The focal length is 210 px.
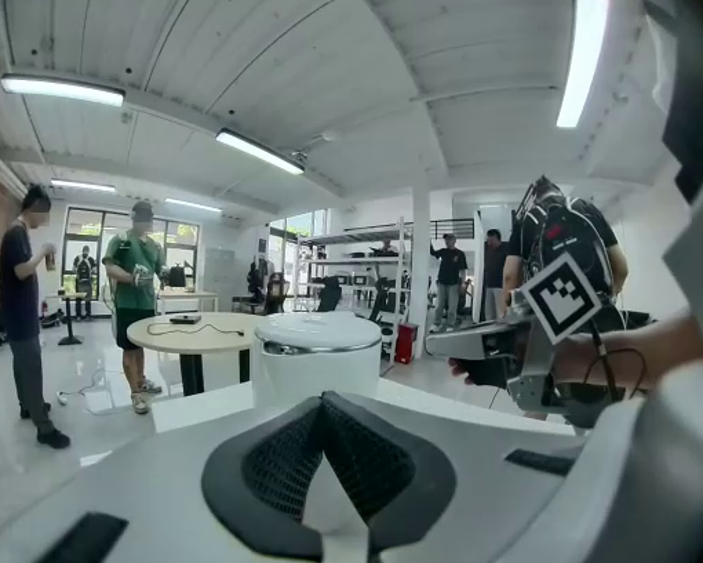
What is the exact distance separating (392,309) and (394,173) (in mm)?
2049

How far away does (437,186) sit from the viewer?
2.83m

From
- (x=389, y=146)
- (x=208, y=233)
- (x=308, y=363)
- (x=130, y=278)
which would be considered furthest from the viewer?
(x=208, y=233)

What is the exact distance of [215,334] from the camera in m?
0.91

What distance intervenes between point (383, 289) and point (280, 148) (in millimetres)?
2168

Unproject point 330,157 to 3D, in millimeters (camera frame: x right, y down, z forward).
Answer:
(-254, -1703, 2660)

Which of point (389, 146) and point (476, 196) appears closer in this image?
point (389, 146)

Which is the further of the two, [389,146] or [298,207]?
[298,207]

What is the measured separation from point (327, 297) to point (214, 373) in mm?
1670

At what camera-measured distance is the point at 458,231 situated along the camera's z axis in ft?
22.96

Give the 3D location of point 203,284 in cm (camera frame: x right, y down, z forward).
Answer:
(-329.4, 2.8, 395.2)

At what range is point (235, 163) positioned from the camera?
2.52 m

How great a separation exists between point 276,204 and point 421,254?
3164 mm

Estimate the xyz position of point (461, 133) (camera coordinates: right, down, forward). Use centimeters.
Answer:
(124.9, -164.3, 199.0)

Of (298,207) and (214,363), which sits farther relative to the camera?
(298,207)

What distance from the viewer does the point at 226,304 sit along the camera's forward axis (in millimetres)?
4444

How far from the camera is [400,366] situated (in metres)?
2.51

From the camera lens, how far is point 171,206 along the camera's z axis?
3.38 m

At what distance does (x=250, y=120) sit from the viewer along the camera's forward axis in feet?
5.83

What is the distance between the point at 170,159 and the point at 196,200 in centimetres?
131.8

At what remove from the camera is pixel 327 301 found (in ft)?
8.79

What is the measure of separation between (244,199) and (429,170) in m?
3.29

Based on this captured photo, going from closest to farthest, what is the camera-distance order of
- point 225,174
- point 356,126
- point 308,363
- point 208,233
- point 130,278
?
point 308,363 < point 130,278 < point 356,126 < point 225,174 < point 208,233
